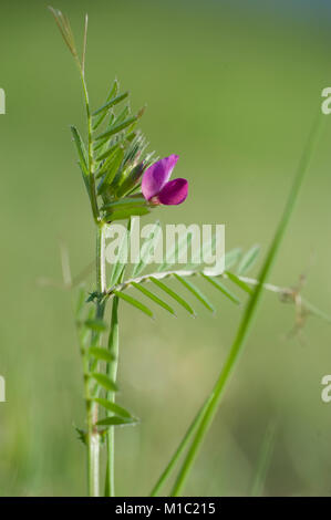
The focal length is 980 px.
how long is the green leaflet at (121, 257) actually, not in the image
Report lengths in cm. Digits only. 2
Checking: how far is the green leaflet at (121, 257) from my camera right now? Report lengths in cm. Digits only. 34
